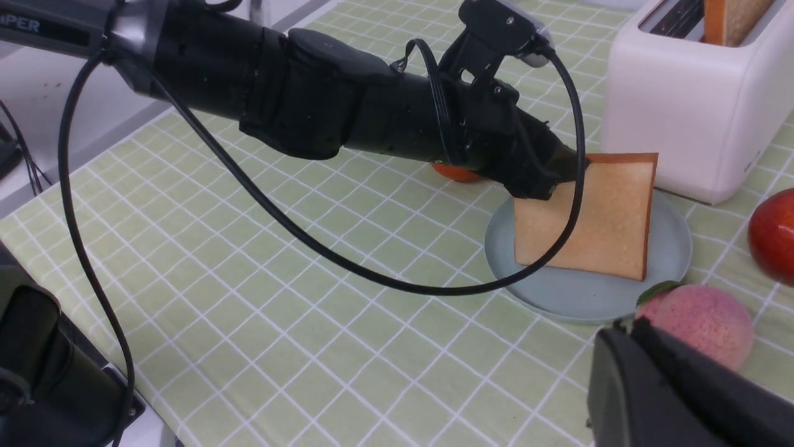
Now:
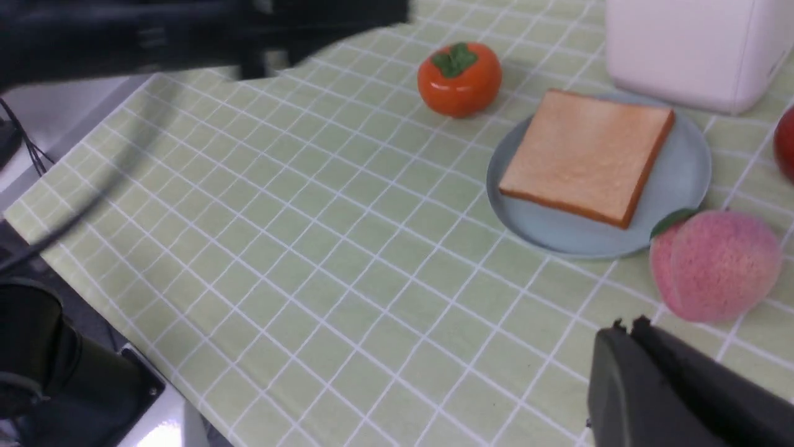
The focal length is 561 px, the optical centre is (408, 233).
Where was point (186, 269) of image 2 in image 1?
[179, 296]
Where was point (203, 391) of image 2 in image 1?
[185, 416]
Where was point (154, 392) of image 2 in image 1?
[133, 413]
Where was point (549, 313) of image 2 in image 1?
[537, 369]
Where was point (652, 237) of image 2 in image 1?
[638, 305]
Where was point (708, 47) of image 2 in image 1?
[694, 142]
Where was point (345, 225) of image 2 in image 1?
[343, 269]
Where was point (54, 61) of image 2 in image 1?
moved
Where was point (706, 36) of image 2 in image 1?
[694, 133]
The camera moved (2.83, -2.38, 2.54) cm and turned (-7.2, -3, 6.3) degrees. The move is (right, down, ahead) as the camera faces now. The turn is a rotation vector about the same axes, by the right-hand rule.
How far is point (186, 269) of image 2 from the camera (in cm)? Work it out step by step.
In image 1: (179, 296)
Lens distortion: small
With the camera's turn undone = (179, 296) rotated by (7.2, 3, -6.3) degrees = (219, 247)
Parallax in x = 219 - 186 = 33 px
Pixels from centre = 219 - 408 = -189 px
Depth = (focal length * move right - pixels from centre * move ahead) / parallax = (561 * 2.83 - (-189) * 2.54) / 33 = (1587.63 - (-480.06)) / 33 = 2067.69 / 33 = 62.7 cm
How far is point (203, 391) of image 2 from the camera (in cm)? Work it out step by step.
In image 1: (185, 416)
Lens distortion: small
With the camera's turn undone = (185, 416) rotated by (7.2, 3, -6.3) degrees = (242, 359)
Parallax in x = 242 - 203 = 39 px
Pixels from centre = 242 - 408 = -166 px
Depth = (focal length * move right - pixels from centre * move ahead) / parallax = (561 * 2.83 - (-166) * 2.54) / 39 = (1587.63 - (-421.64)) / 39 = 2009.27 / 39 = 51.5 cm
